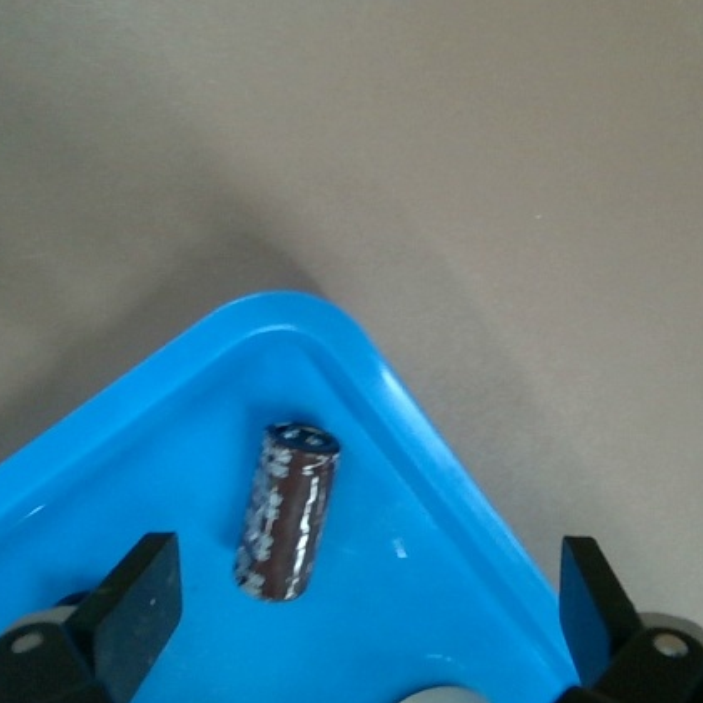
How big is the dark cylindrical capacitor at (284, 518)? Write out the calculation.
True size ≈ 6.3 cm
Edges: (266, 598), (305, 427)
Size in the image = sqrt((305 - 266)^2 + (598 - 427)^2) = 175 px
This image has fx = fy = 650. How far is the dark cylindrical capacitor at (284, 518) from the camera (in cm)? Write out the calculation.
Depth = focal length * true size / size in the image = 650 * 6.3 / 175 = 23.4 cm
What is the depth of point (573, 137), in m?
0.258
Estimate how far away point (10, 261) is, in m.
0.225
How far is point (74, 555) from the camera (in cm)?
24.7
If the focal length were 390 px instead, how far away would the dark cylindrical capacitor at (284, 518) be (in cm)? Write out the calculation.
Depth = focal length * true size / size in the image = 390 * 6.3 / 175 = 14.0 cm
